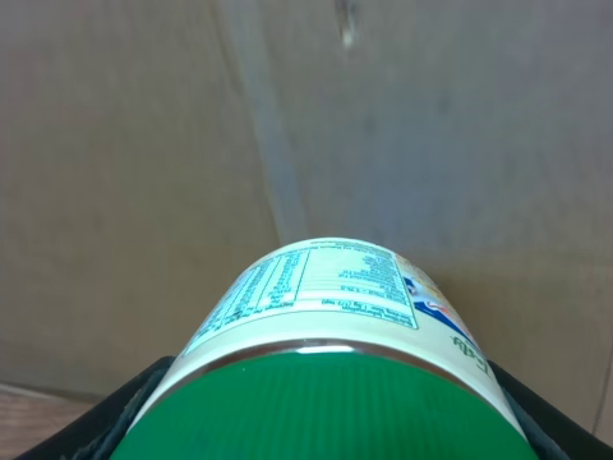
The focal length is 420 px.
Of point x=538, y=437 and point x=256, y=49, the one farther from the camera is point x=256, y=49.
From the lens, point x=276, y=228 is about 0.186 metres away.
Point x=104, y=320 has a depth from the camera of 0.260 metres.
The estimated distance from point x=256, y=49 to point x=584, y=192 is 0.127 metres.
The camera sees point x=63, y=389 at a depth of 0.325 metres.
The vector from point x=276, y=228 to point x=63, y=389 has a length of 0.252 metres.
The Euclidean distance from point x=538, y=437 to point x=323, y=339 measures 0.036 metres.
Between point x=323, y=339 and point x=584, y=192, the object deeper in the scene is point x=584, y=192.
